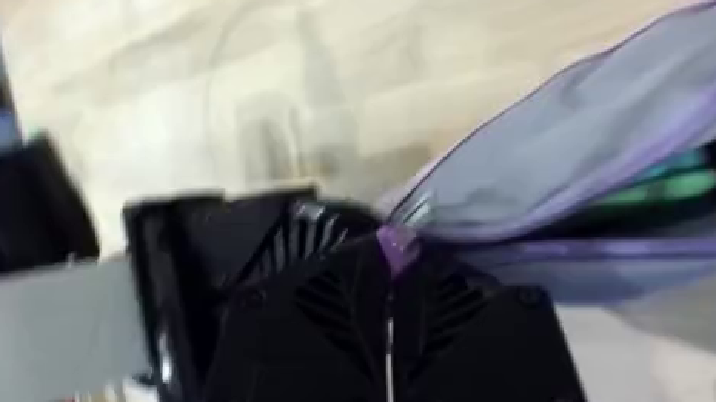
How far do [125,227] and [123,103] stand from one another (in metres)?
0.337

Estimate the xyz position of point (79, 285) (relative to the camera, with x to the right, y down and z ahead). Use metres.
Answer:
(-0.122, 0.037, 0.254)

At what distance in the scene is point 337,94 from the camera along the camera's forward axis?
35.9cm

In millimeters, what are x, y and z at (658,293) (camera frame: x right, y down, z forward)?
(133, 41, 243)

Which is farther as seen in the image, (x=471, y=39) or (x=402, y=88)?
(x=402, y=88)

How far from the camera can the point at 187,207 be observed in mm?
275

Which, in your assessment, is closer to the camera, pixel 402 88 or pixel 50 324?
pixel 50 324

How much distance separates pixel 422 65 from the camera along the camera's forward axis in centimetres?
30.9

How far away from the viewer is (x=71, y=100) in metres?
0.655

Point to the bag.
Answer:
(656, 144)

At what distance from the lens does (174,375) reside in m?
0.263

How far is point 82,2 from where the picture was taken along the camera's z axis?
0.588 meters

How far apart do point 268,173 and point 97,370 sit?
0.660 feet

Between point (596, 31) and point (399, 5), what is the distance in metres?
0.113

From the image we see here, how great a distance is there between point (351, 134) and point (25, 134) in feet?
2.041

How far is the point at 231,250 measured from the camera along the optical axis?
26.4 centimetres

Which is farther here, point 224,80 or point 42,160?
point 224,80

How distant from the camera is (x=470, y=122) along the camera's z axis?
29.4cm
